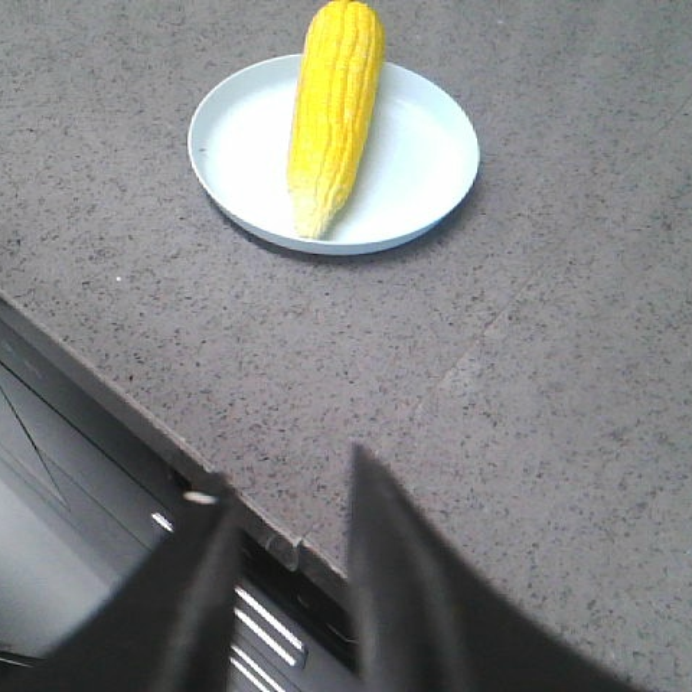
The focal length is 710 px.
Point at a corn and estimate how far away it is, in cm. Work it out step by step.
Position in the image: (342, 54)
Edge pixels: (295, 112), (368, 126)
Apparent size = sqrt((368 - 295)^2 + (126 - 112)^2) = 74 px
Actual size: about 4.6 cm
Depth = focal length * actual size / apparent size = 710 * 4.6 / 74 = 44.1 cm
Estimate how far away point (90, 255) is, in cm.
41.5
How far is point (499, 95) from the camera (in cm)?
51.7
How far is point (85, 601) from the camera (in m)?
1.123
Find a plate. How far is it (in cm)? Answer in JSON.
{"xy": [420, 165], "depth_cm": 46.6}
